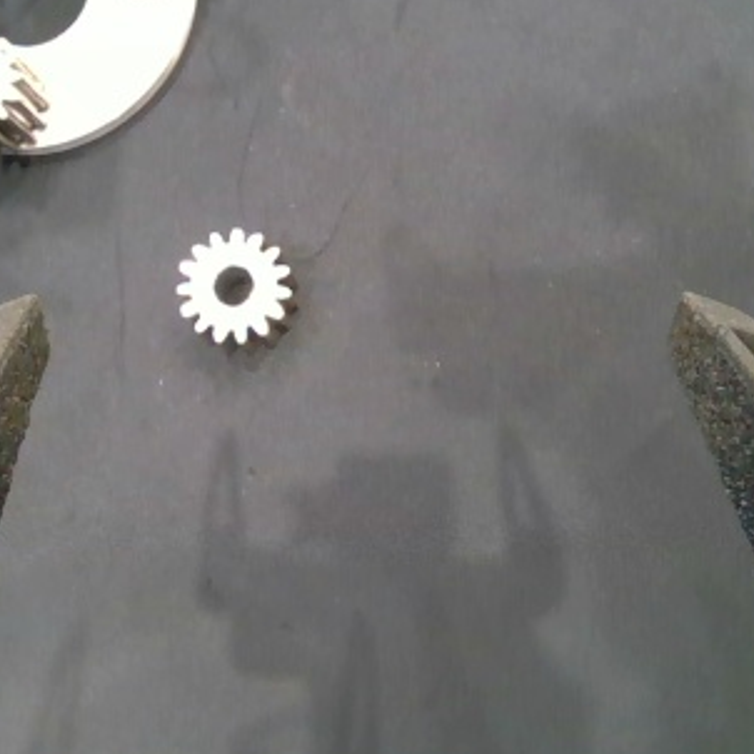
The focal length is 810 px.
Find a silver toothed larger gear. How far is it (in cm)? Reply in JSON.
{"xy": [235, 290], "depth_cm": 30.0}
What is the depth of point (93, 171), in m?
0.330
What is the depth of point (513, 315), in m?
0.301
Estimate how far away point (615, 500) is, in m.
0.289
